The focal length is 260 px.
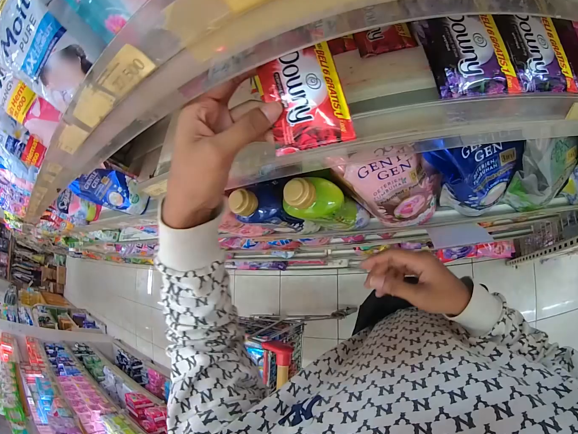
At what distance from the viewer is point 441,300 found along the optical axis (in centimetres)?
25.3

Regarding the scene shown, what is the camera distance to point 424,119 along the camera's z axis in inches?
7.72

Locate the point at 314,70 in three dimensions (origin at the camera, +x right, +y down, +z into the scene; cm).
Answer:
(1.8, -11.9, 18.7)

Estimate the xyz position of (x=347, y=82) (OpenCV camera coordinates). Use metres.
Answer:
(0.062, -0.150, 0.258)

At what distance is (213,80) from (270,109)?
0.181 ft

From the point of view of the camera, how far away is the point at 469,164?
0.276m

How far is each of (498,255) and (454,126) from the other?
41.35 inches

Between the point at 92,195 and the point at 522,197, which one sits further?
the point at 92,195

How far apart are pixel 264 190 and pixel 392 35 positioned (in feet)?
1.002

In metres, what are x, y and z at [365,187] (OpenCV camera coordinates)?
(0.102, -0.040, 0.341)

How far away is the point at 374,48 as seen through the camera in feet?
0.816

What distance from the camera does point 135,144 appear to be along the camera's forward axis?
26.32 inches

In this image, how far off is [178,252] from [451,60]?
0.970ft

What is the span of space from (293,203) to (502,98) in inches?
10.82

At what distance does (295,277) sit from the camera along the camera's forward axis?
5.125 feet

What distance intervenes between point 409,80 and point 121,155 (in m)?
0.763

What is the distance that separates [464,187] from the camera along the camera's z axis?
30.5 centimetres

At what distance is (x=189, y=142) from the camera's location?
0.182m

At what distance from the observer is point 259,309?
1.545m
